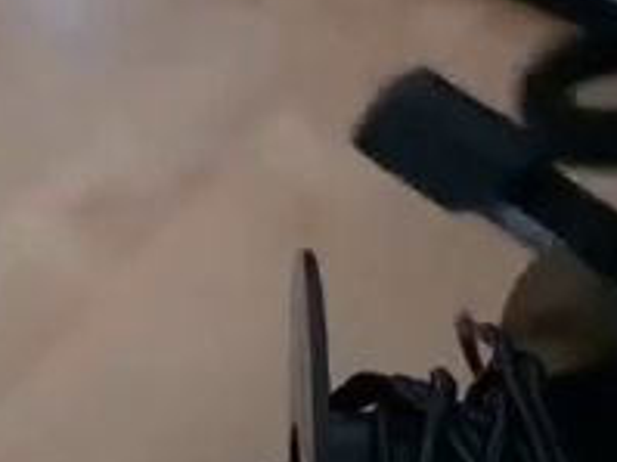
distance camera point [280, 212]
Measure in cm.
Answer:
36.6
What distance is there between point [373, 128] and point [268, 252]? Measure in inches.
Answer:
5.5
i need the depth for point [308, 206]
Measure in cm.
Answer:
37.3
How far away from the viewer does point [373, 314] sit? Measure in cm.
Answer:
33.8
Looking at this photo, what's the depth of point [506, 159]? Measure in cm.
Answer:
20.1
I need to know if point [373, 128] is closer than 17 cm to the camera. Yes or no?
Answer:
no
